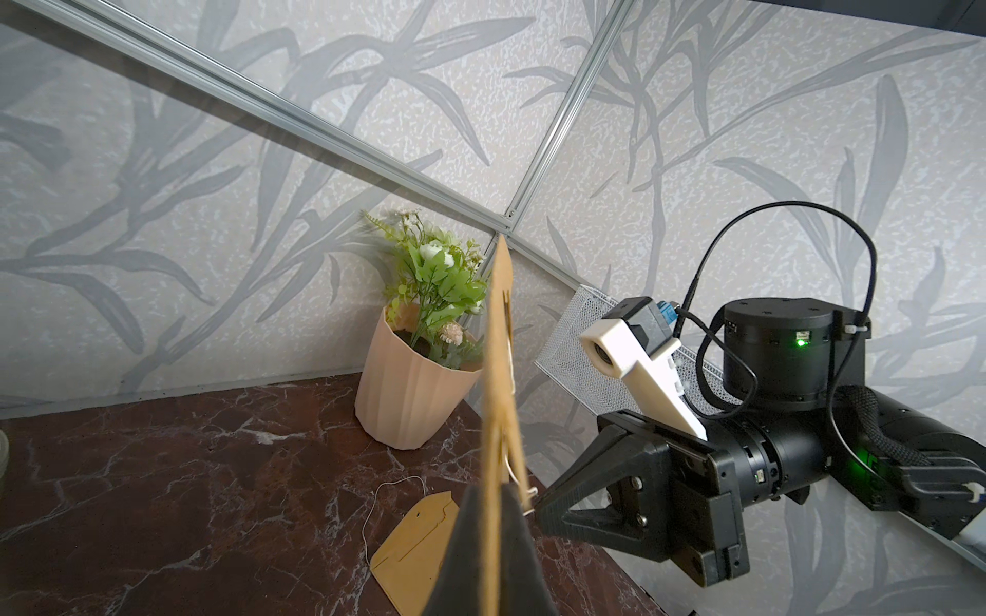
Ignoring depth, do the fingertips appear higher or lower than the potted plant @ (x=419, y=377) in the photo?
Lower.

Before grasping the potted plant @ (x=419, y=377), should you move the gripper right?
No.

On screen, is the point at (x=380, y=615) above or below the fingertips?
Below.

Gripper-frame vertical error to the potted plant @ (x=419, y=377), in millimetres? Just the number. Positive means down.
239

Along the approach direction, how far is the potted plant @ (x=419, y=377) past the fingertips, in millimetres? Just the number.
361

